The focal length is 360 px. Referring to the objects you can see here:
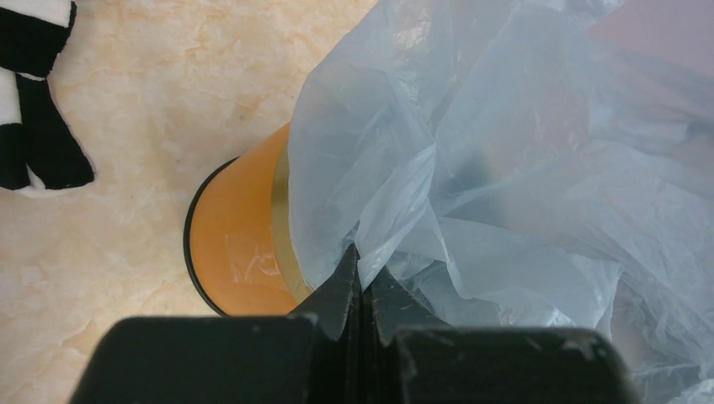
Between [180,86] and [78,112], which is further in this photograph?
[180,86]

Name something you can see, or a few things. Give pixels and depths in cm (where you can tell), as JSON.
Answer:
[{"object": "bag", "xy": [504, 168]}, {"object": "bin wall", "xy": [237, 245], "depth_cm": 28.7}]

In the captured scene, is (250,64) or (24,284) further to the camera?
(250,64)

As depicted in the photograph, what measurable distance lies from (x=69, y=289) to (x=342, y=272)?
371mm

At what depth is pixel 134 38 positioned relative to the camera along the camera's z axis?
416mm

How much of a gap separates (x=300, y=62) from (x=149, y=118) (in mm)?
231

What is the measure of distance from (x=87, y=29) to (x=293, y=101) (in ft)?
0.80

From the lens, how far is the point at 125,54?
1.338 ft

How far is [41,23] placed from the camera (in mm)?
327

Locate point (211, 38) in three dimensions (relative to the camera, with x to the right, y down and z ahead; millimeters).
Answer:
(-197, -214, 471)

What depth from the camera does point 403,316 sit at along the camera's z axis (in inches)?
3.09

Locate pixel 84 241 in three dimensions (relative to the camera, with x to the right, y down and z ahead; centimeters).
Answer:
(-27.9, 4.0, 36.0)

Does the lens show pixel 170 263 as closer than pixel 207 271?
No

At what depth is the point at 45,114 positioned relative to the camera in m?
0.35

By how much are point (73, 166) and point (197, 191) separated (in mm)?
120

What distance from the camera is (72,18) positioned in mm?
347

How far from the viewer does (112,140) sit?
1.272 ft

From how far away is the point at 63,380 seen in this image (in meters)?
0.34
